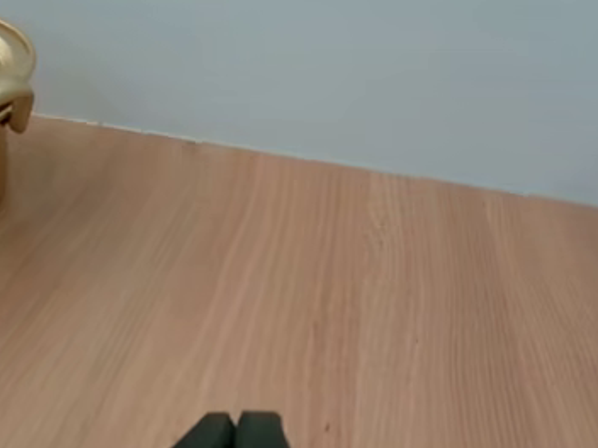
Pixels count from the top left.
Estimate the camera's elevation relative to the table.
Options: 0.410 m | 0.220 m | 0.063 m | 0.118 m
0.220 m
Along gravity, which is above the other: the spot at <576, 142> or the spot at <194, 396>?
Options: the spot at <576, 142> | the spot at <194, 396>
the spot at <576, 142>
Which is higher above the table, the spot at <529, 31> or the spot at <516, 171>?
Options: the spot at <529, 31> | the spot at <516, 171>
the spot at <529, 31>
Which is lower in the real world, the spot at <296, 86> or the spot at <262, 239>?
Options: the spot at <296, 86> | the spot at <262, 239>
the spot at <262, 239>
